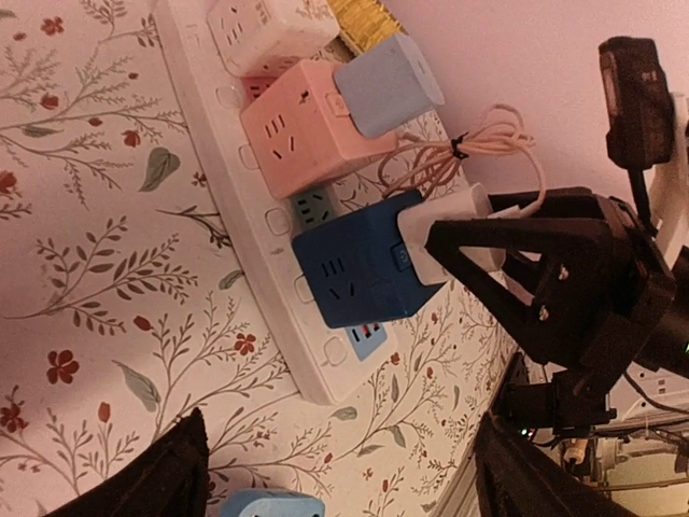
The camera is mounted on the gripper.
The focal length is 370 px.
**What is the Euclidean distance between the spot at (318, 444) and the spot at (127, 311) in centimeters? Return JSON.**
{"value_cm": 14.6}

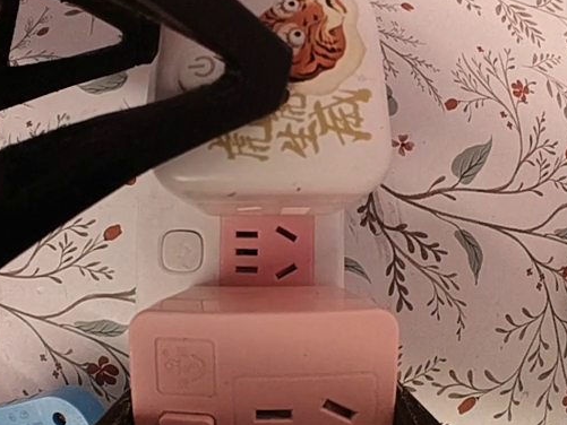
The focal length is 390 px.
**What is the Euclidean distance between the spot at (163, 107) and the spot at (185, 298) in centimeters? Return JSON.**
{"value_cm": 5.5}

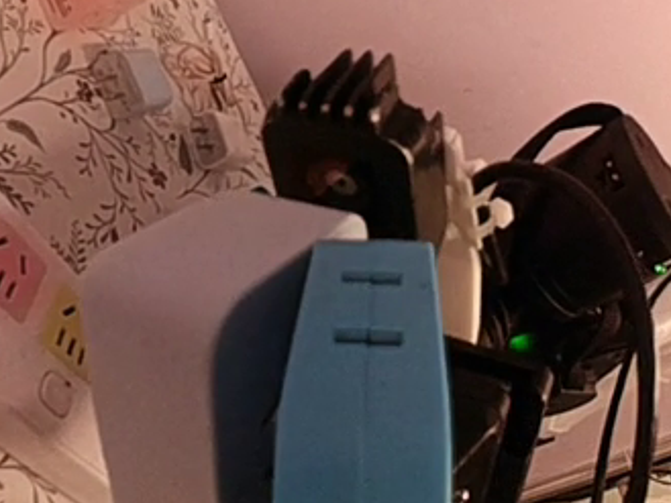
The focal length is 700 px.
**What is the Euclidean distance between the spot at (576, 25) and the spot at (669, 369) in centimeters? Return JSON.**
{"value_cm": 37.3}

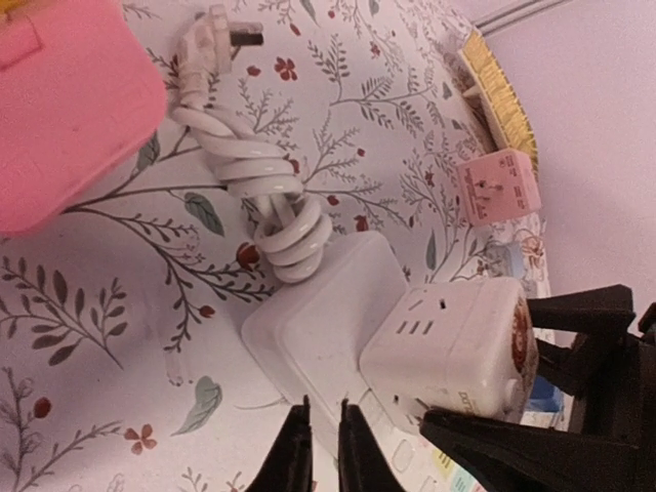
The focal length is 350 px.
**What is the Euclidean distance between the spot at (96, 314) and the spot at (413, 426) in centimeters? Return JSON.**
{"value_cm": 13.7}

